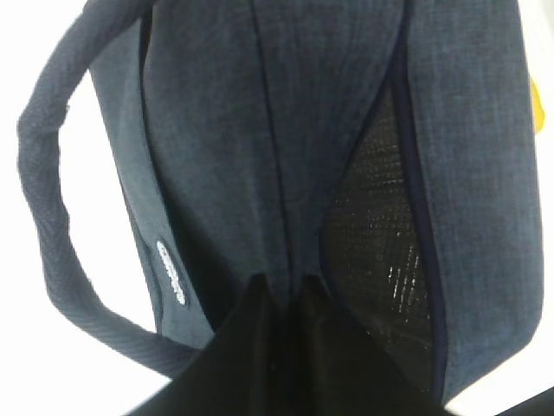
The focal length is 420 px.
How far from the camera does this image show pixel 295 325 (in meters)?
0.095

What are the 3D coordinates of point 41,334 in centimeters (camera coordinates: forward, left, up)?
(32.7, 17.9, -10.7)

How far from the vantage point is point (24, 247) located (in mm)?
321

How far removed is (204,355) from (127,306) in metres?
0.273

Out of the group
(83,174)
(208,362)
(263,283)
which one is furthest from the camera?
(83,174)

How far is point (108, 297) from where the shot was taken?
0.326m

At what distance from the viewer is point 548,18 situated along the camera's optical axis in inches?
12.51

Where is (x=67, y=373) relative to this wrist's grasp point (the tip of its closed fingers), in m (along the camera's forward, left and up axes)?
(0.210, 0.163, -0.102)

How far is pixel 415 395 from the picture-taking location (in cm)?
6.7

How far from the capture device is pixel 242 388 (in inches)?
2.66

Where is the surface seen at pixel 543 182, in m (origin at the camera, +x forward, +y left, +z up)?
(0.329, -0.204, 0.009)

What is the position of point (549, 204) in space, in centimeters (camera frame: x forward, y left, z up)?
(33.1, -21.0, -0.8)

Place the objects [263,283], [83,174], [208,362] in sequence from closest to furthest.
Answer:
[208,362], [263,283], [83,174]

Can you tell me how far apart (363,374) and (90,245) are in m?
0.295

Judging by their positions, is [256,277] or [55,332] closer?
[256,277]

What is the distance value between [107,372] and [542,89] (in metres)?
0.396

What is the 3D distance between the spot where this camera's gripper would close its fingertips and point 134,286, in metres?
0.236

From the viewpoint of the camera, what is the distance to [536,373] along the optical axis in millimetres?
342

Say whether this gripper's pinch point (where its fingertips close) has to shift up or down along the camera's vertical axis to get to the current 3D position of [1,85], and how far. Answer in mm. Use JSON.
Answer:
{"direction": "up", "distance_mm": 114}

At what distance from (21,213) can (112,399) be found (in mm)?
157

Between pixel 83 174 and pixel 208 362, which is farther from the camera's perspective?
pixel 83 174

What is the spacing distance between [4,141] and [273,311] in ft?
0.989

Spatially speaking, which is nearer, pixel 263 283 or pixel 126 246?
pixel 263 283

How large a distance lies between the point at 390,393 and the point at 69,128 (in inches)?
12.25

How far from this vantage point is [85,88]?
31.3 cm

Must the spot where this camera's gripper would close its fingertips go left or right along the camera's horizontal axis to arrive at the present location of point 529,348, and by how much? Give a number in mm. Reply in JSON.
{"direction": "right", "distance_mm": 197}

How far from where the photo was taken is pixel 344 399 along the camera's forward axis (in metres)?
0.064
